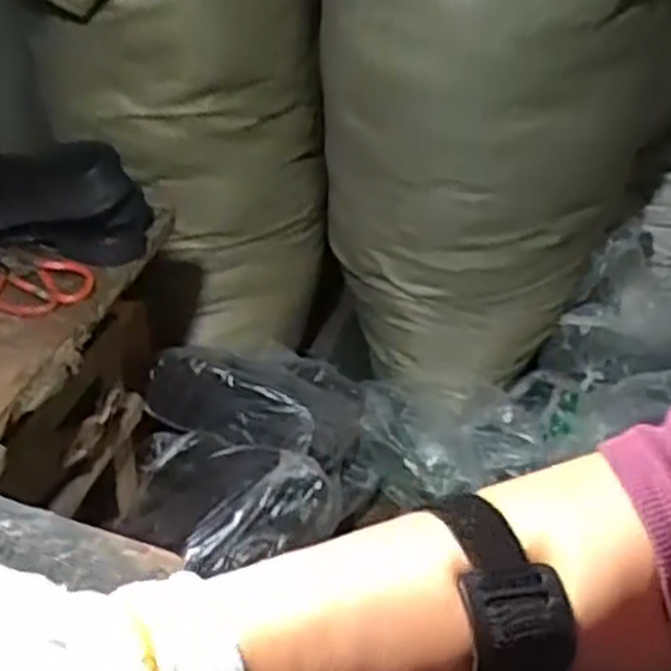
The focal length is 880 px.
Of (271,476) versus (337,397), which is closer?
(271,476)

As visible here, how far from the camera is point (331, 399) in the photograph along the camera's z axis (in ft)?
4.43

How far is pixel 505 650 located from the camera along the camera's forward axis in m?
0.28

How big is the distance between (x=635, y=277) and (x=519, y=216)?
0.41 meters

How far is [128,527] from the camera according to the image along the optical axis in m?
1.21

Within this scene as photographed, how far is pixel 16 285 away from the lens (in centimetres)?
97.0

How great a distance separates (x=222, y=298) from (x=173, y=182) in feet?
0.77

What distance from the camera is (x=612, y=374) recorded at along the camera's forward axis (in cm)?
162.7

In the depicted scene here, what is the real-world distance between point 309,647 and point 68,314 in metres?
0.71

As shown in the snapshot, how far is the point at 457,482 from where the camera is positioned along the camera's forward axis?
1.35 meters

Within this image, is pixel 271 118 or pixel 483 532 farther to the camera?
pixel 271 118

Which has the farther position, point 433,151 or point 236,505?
point 433,151

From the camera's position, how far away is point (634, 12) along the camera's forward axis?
1.19 metres

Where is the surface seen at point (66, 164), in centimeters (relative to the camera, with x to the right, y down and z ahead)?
(-32.9, -20.9, 107.2)

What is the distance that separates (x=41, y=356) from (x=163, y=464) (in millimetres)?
433

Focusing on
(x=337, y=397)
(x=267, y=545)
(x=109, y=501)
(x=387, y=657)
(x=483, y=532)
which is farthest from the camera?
(x=337, y=397)

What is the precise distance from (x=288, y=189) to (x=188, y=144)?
0.699ft

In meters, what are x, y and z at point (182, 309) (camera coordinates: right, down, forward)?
(-0.272, -0.046, 1.559)

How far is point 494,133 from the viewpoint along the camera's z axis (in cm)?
123.3

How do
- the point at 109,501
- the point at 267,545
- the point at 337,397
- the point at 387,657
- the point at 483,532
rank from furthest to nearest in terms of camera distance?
1. the point at 337,397
2. the point at 109,501
3. the point at 267,545
4. the point at 483,532
5. the point at 387,657

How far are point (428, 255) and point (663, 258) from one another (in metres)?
0.54

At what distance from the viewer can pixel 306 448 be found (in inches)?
46.28

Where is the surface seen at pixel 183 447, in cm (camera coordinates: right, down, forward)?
(-21.9, 16.2, 126.3)
